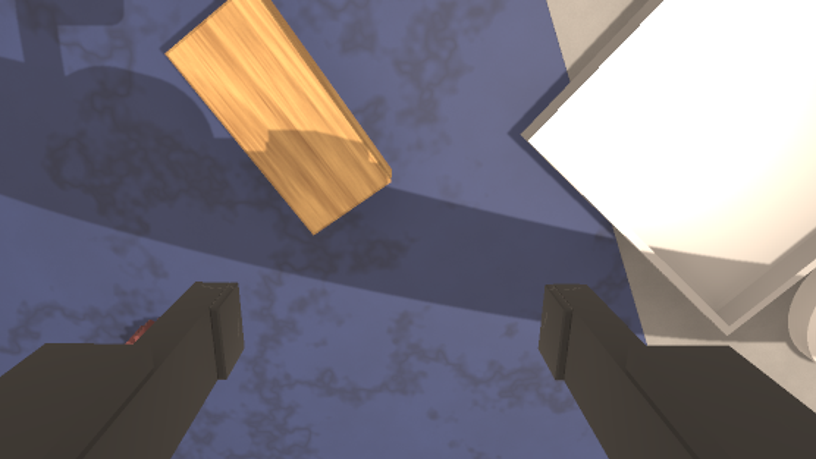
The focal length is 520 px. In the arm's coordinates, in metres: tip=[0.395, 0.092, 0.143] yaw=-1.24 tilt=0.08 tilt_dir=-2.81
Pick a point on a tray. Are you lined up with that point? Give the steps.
Tray: pixel (725, 141)
Where the gripper would land: (393, 176)
Gap right in the image ≈ 0.181 m
Gap up in the image ≈ 0.022 m
Image right, in the arm's axes = (cos(yaw), sin(yaw)) = (cos(-1.24), sin(-1.24)) = (0.325, -0.946)
Image up, in the arm's axes = (-sin(yaw), cos(yaw)) = (0.946, 0.325)
Move = gap right × image right + gap up × image up = 0.181 × (0.325, -0.946) + 0.022 × (0.946, 0.325) = (0.080, -0.164) m
New position = tip + move = (0.395, 0.092) + (0.080, -0.164) = (0.475, -0.072) m
Distance to move = √(0.080² + (-0.164)²) = 0.182 m
Lined up (within 0.02 m)? 0.182 ≥ 0.02, so no
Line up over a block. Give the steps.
Block: pixel (281, 110)
Where the gripper would land: (393, 176)
Gap right in the image ≈ -0.054 m
Gap up in the image ≈ 0.039 m
Image right, in the arm's axes = (cos(yaw), sin(yaw)) = (cos(-1.24), sin(-1.24)) = (0.325, -0.946)
Image up, in the arm's axes = (-sin(yaw), cos(yaw)) = (0.946, 0.325)
Move = gap right × image right + gap up × image up = -0.054 × (0.325, -0.946) + 0.039 × (0.946, 0.325) = (0.019, 0.064) m
New position = tip + move = (0.395, 0.092) + (0.019, 0.064) = (0.414, 0.156) m
Distance to move = √(0.019² + 0.064²) = 0.067 m
Lined up already (within 0.02 m)? 0.067 ≥ 0.02, so no
